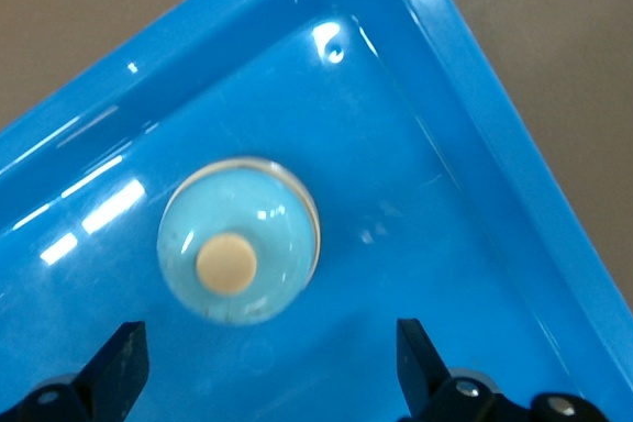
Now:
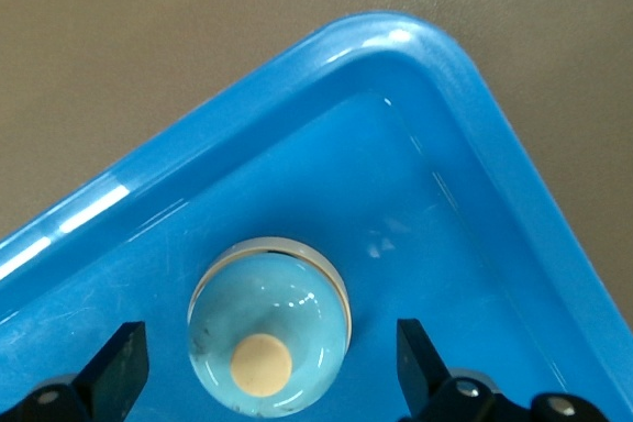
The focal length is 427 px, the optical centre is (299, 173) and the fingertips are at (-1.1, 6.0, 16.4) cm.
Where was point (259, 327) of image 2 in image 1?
[226, 229]
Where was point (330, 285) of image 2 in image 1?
[302, 203]
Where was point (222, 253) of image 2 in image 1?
[195, 172]
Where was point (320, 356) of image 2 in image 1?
[286, 264]
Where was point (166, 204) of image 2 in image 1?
[135, 124]
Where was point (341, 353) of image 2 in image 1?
[308, 264]
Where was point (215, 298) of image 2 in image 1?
[185, 206]
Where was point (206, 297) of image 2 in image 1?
[175, 206]
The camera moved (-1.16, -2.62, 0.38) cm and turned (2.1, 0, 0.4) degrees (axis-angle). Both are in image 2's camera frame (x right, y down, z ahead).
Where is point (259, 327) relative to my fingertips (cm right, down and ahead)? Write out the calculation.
Same point in image 1: (226, 229)
Lens distortion: small
Without the rotation = (226, 229) rotated by (-2.1, 0, -0.4) degrees = (226, 246)
Parallax in y = 246 − 327 = -81 px
Pixels from centre = 246 − 173 = 73 px
Depth = (focal length × move down − pixels from centre × move ahead) ÷ parallax = (427 × (-2.62) − 73 × 0.38) ÷ (-81) = (-1118.74 − 27.74) ÷ (-81) = -1146.48 ÷ (-81) = 14.2 cm
Right of the camera = (x − centre x) × depth ÷ focal length = (259 − 299) × 14.2 ÷ 427 = -1.3 cm
Down from the camera = (y − centre y) × depth ÷ focal length = (327 − 173) × 14.2 ÷ 427 = 5.1 cm
Offset = (right, down, depth) − fingertips = (-1.3, 5.1, 14.2) − (-1.1, 6.0, 16.4) = (-0.2, -0.9, -2.2) cm
Between the fingers? maybe
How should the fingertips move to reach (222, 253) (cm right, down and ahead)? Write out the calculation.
Same point in image 1: (195, 172)
Lens distortion: small
Without the rotation = (195, 172) rotated by (-2.1, 0, -0.4) degrees = (195, 188)
Parallax in y = 188 − 253 = -65 px
Pixels from centre = 188 − 173 = 15 px
Depth = (focal length × move down − pixels from centre × move ahead) ÷ parallax = (427 × (-2.62) − 15 × 0.38) ÷ (-65) = (-1118.74 − 5.7) ÷ (-65) = -1124.44 ÷ (-65) = 17.3 cm
Right of the camera = (x − centre x) × depth ÷ focal length = (222 − 299) × 17.3 ÷ 427 = -3.1 cm
Down from the camera = (y − centre y) × depth ÷ focal length = (253 − 173) × 17.3 ÷ 427 = 3.2 cm
Offset = (right, down, depth) − fingertips = (-3.1, 3.2, 17.3) − (-1.1, 6.0, 16.4) = (-2.0, -2.8, 0.9) cm
Between the fingers? no
